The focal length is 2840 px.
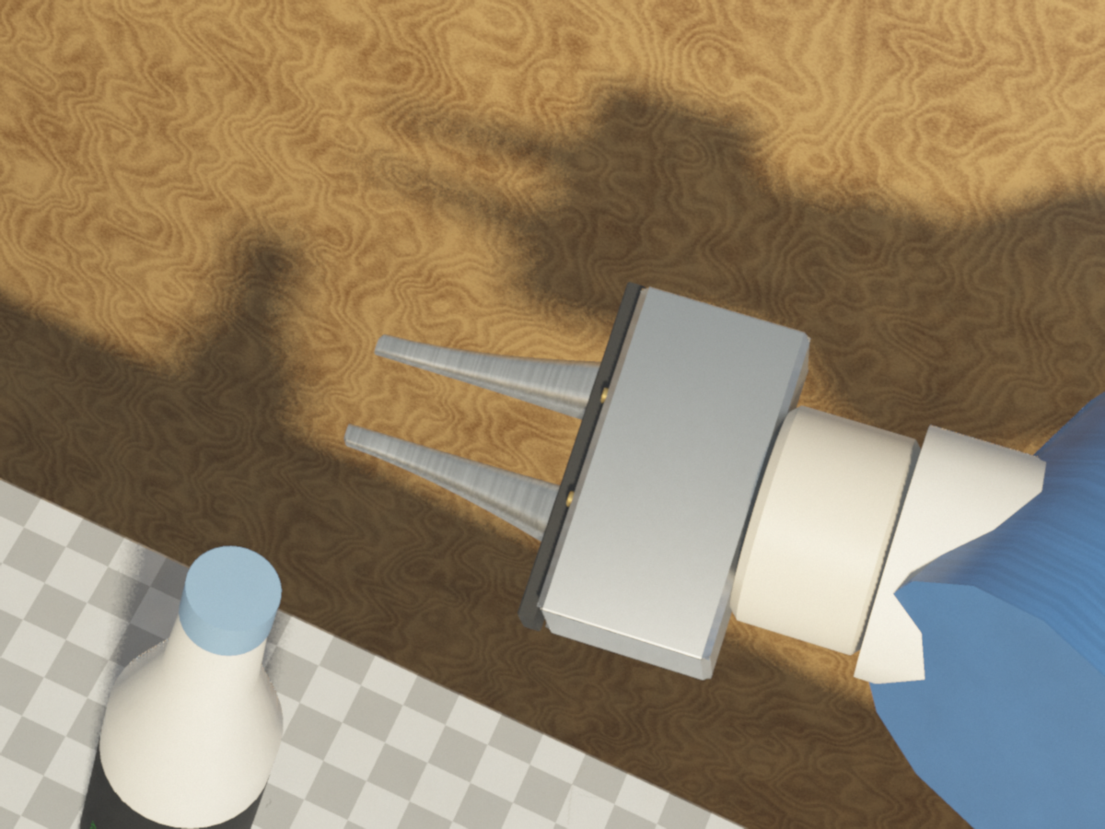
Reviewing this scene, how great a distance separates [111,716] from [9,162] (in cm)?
46.6

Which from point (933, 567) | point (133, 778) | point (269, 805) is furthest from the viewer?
point (269, 805)

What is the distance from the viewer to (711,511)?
33.71 inches

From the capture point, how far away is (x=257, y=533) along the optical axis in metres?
1.522

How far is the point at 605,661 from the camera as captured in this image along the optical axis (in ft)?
4.895

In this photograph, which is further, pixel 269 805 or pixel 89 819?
pixel 269 805

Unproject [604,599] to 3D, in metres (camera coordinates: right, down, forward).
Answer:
(0.016, 0.055, 0.852)

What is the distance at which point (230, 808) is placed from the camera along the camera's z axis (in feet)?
3.155

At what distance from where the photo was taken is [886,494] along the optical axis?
33.10 inches

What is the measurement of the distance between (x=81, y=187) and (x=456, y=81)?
0.241 meters

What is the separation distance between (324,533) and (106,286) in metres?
0.189

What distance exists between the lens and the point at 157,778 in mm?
942

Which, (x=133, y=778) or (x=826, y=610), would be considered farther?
(x=133, y=778)

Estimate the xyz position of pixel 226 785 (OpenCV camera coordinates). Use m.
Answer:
(-0.108, 0.124, 0.946)

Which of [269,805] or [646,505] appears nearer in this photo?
[646,505]

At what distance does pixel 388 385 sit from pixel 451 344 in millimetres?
58

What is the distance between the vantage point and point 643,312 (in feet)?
2.863

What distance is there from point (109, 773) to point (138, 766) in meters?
0.025

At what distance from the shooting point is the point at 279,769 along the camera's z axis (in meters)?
1.111

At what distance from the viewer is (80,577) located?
1.136m

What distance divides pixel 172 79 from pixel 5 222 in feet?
0.570

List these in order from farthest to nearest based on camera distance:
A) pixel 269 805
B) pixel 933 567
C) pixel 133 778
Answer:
pixel 269 805
pixel 133 778
pixel 933 567

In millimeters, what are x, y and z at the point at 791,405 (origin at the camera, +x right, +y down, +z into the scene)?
(74, -3, 874)
